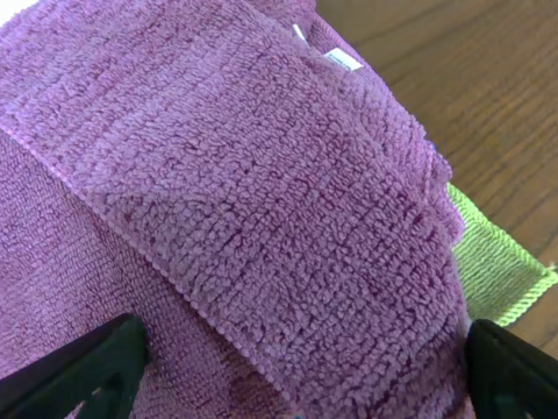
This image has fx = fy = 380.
Operator: Where does the purple cloth at pixel (191, 178) sit, left or right, with respect to the gripper?
Robot: left
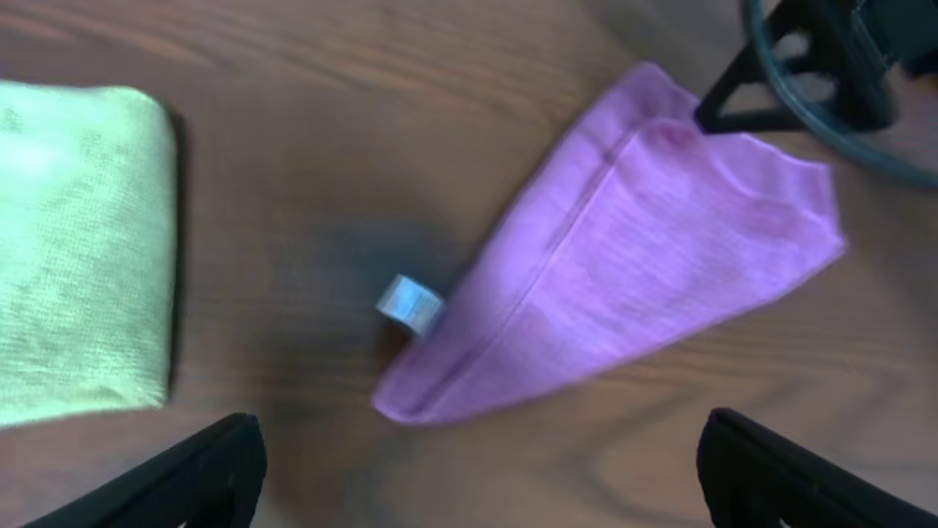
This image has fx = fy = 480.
Operator: Where does the white tag sit, left or right, with respect to the gripper?
Robot: left
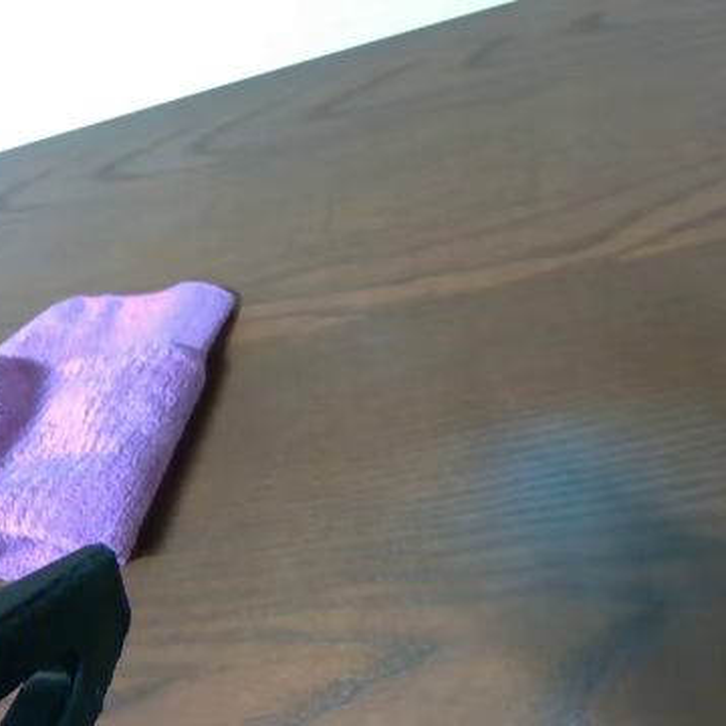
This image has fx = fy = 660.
Operator: Where does the cloth at pixel (19, 454) sit, left or right, with respect to the gripper?
Robot: left
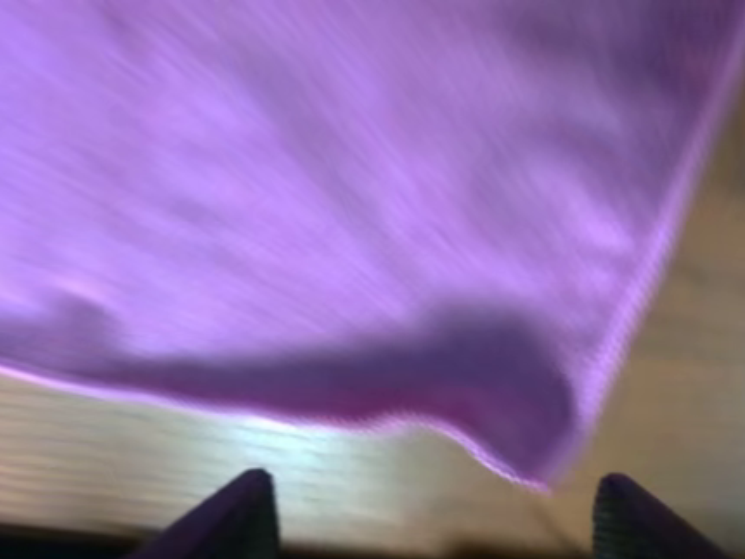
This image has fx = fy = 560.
Operator: Where does the purple cloth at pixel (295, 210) sit, left or right, with respect to the gripper?
Robot: left
